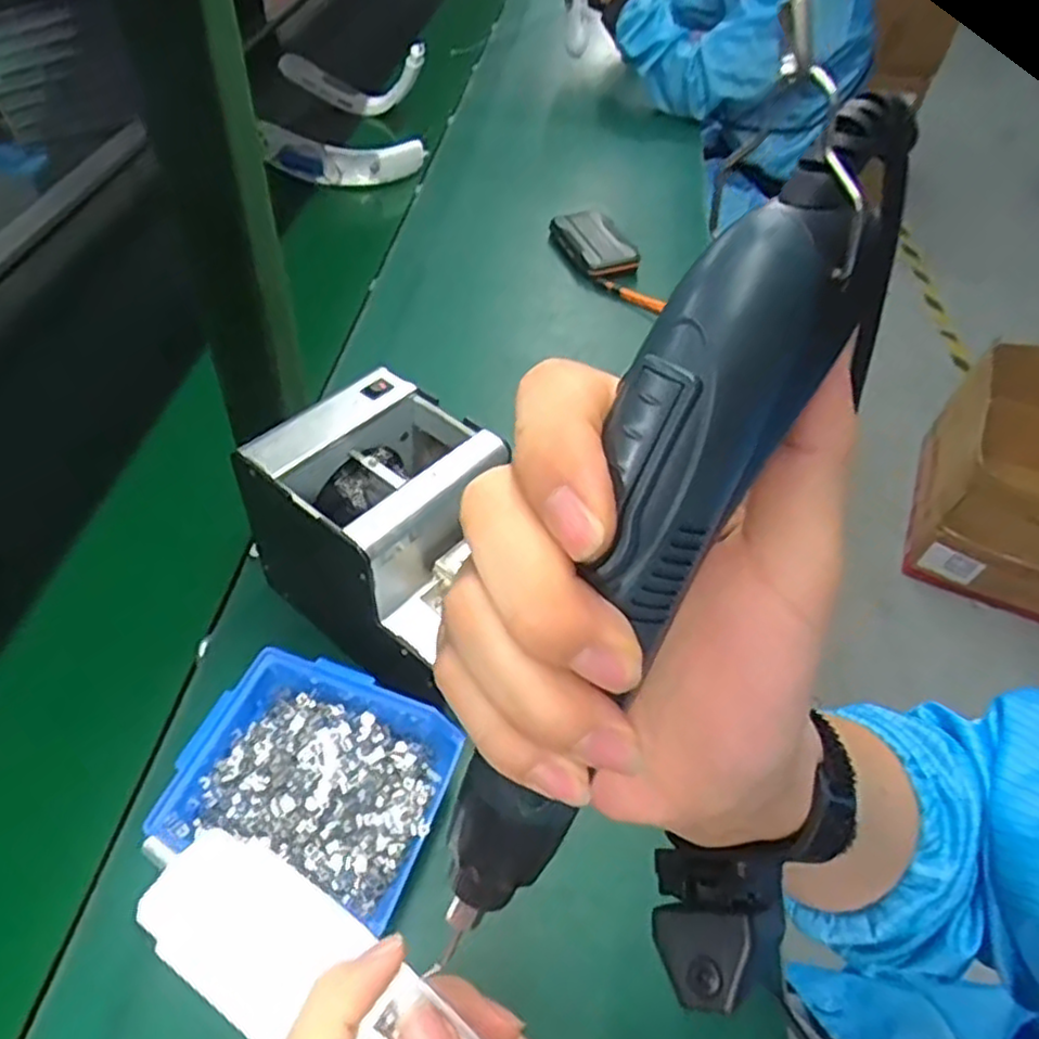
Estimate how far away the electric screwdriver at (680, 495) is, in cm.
17.7
